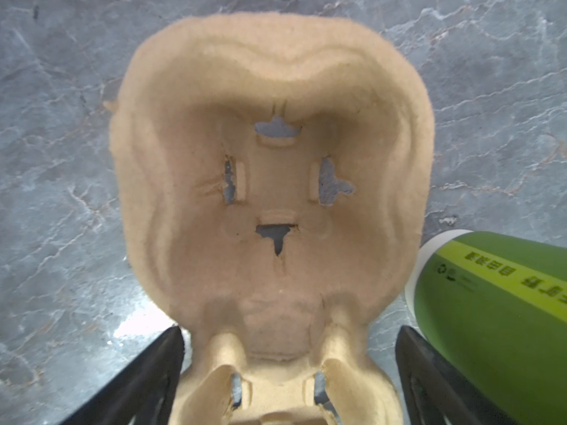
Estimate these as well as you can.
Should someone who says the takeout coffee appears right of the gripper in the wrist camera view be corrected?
no
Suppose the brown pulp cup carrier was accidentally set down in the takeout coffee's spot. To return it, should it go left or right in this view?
left
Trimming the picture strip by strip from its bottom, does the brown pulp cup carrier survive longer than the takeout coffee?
yes
